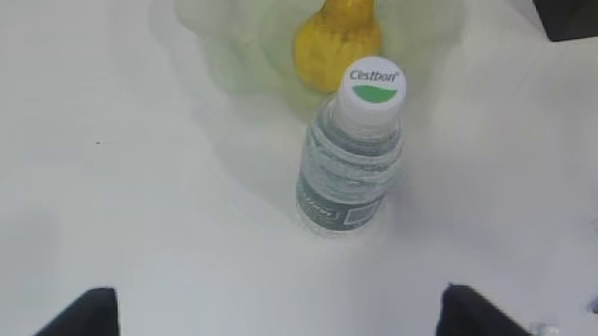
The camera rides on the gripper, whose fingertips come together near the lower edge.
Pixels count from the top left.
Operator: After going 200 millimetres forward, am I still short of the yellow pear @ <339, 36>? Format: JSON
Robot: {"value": true}
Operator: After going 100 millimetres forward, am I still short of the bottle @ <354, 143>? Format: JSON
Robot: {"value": true}
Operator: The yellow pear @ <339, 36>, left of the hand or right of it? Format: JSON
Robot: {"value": "right"}
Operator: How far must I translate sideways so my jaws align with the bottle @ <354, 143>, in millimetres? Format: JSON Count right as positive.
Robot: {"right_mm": 43}
